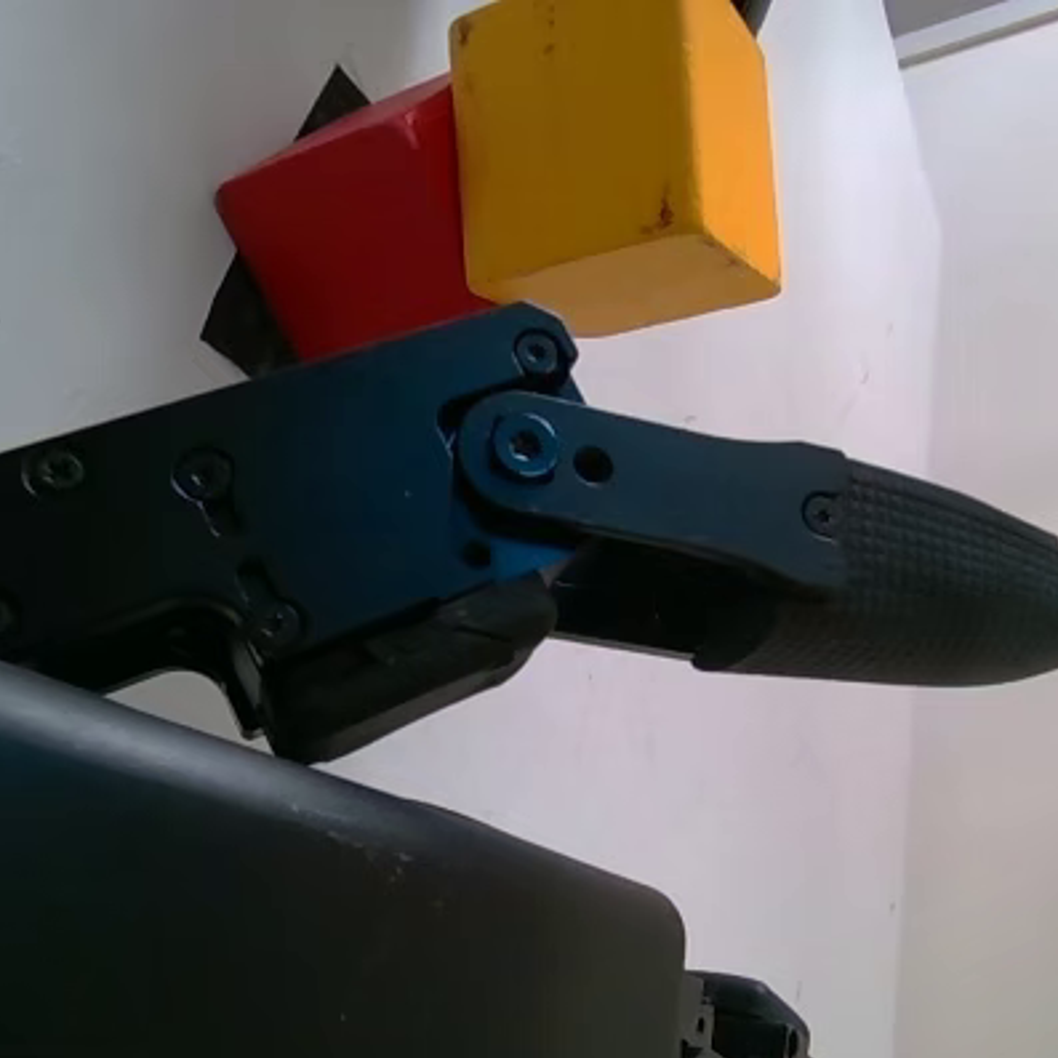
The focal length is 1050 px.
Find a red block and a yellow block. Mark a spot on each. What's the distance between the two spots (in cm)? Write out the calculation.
Red block: pixel (347, 225), depth ≈ 19.2 cm
Yellow block: pixel (614, 118), depth ≈ 17.4 cm
Difference across the image ≈ 5.0 cm
Depth difference = 19.2 - 17.4 = 1.8 cm
Distance = √(difference across the image² + depth difference²) = √(5.0² + 1.8²) = 5.3 cm
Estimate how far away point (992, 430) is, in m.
0.860
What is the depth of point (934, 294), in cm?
75.8
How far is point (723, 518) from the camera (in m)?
0.093
